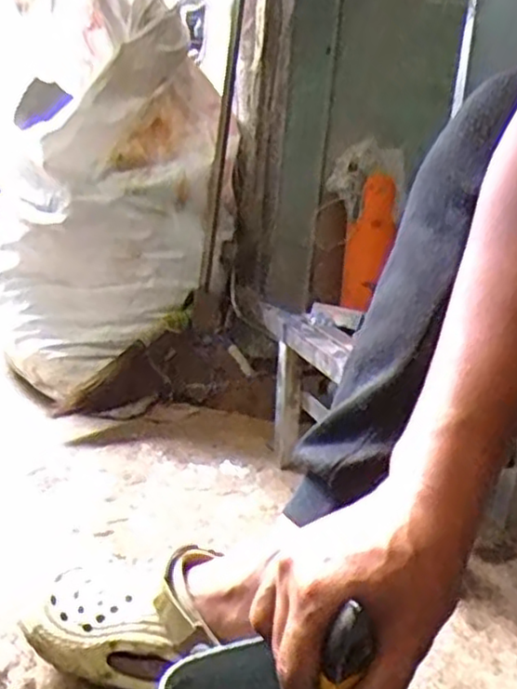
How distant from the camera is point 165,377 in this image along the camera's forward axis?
3.594ft

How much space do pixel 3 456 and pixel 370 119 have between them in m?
0.757

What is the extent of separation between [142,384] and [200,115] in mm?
437

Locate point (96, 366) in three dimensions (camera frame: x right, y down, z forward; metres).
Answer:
(-0.258, 0.036, 1.128)

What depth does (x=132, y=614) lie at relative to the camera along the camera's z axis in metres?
0.534

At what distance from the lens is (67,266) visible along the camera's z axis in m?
1.050

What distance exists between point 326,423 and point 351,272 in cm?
66.5

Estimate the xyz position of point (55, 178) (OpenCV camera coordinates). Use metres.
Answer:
(-0.273, -0.224, 0.959)

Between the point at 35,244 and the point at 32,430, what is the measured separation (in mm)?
271

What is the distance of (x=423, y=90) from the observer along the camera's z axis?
1.172 meters

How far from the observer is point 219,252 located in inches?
44.50

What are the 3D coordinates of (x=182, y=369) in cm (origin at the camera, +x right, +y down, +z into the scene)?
(-11.9, 3.9, 111.1)

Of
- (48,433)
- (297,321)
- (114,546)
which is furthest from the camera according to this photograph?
(48,433)

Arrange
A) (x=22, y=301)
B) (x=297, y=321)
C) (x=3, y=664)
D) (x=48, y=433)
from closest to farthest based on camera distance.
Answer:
(x=3, y=664), (x=297, y=321), (x=48, y=433), (x=22, y=301)

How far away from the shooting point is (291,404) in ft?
3.010

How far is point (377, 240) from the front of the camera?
1162 mm

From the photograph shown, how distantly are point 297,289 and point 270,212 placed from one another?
0.137 meters

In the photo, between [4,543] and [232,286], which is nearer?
[4,543]

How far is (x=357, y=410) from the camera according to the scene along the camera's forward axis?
1.685ft

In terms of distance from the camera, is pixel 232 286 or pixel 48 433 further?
pixel 232 286

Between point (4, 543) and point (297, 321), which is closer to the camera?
point (4, 543)

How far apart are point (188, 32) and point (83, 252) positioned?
1.212ft

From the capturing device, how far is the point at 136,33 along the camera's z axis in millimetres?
1032
